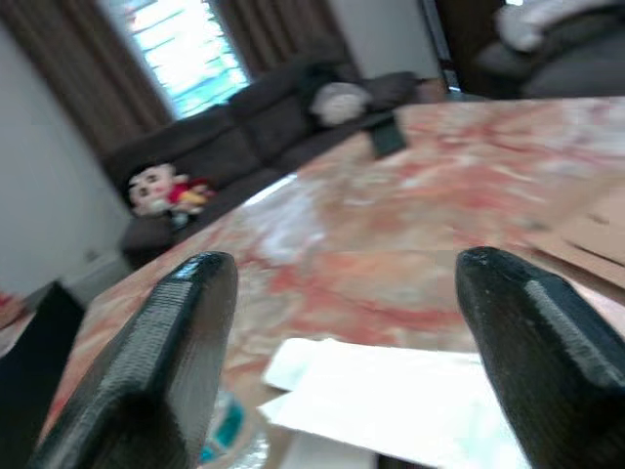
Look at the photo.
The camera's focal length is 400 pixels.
1. What is the distance between the camera and the surface at [576, 233]?
14.0 inches
2. What depth does the camera see the white package at [392, 402] at?
11.1 inches
3. What is the distance between the camera and the surface at [288, 373]?
14.4 inches
4. Tell me the distance from the viewpoint to the surface at [597, 338].
2.4 inches
5. Give me the range from the camera to the surface at [268, 284].
21.5 inches
6. The surface at [479, 337] closer than 2 inches to the lens?
nope
